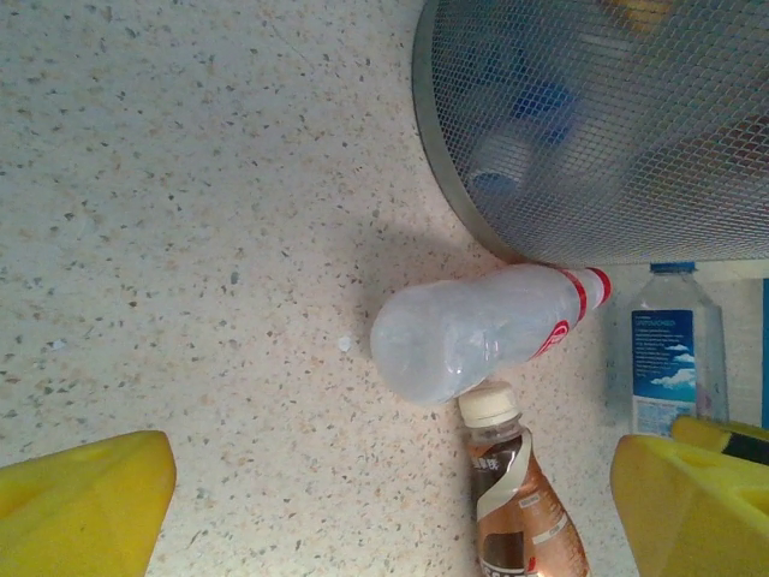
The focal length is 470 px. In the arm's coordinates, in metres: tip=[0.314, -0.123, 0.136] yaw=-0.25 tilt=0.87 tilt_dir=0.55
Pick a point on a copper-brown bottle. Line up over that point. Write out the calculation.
Copper-brown bottle: pixel (526, 531)
Where the gripper would land: (199, 397)
Offset right in the picture ≈ 0.156 m
Offset up in the picture ≈ -0.076 m
Picture right, in the arm's axes = (cos(yaw), sin(yaw)) = (cos(-0.25), sin(-0.25)) = (0.969, -0.247)
Picture up, in the arm's axes = (-sin(yaw), cos(yaw)) = (0.247, 0.969)
Move = offset right × picture right + offset up × picture up = 0.156 × (0.969, -0.247) + (-0.076) × (0.247, 0.969) = (0.132, -0.112) m
Goal = tip + move = (0.314, -0.123) + (0.132, -0.112) = (0.446, -0.235) m
Length of the move = √(0.132² + (-0.112)²) = 0.173 m
Lined up before moving (within 0.02 m)? 0.173 ≥ 0.02, so no
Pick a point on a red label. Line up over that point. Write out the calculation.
Red label: pixel (559, 331)
Where the gripper would land: (199, 397)
Offset right in the picture ≈ 0.176 m
Offset up in the picture ≈ 0.029 m
Picture right, in the arm's axes = (cos(yaw), sin(yaw)) = (cos(-0.25), sin(-0.25)) = (0.969, -0.247)
Picture up, in the arm's axes = (-sin(yaw), cos(yaw)) = (0.247, 0.969)
Move = offset right × picture right + offset up × picture up = 0.176 × (0.969, -0.247) + 0.029 × (0.247, 0.969) = (0.178, -0.015) m
Goal = tip + move = (0.314, -0.123) + (0.178, -0.015) = (0.492, -0.138) m
Length of the move = √(0.178² + (-0.015)²) = 0.179 m
Lined up before moving (within 0.02 m)? 0.179 ≥ 0.02, so no
